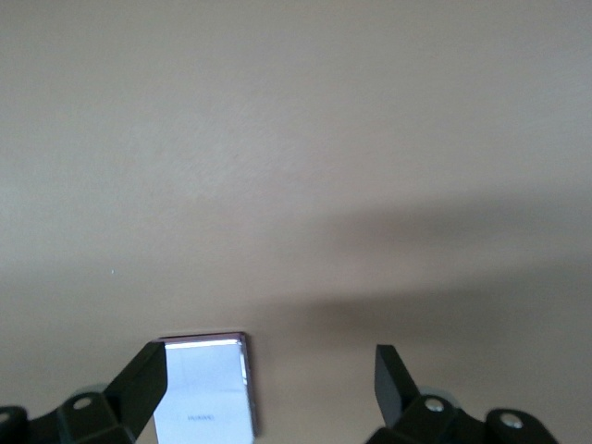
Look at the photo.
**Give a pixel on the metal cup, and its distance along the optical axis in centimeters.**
I can't spot any metal cup.

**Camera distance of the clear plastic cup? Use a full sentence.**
I'd need a view that shows the clear plastic cup, and this one doesn't.

